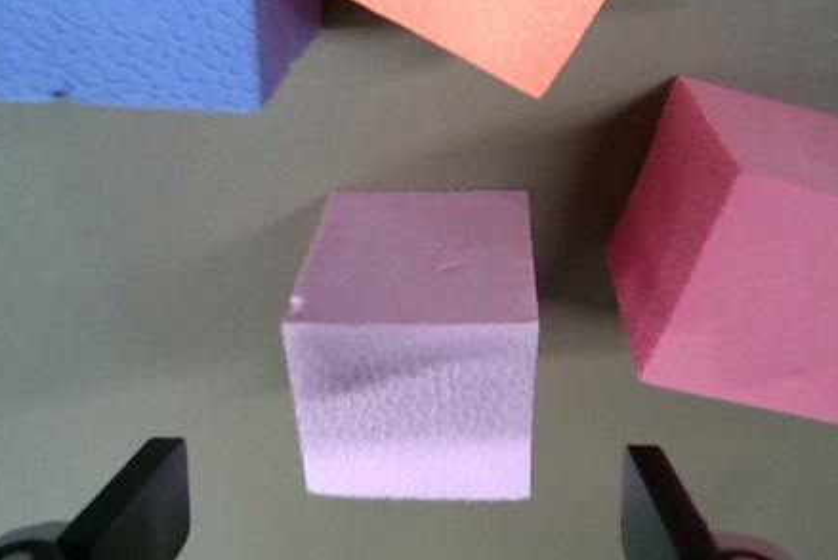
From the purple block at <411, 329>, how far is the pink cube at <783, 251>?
approx. 3.3 inches
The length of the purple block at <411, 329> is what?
approx. 3.3 inches
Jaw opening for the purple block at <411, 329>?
approx. 2.3 inches
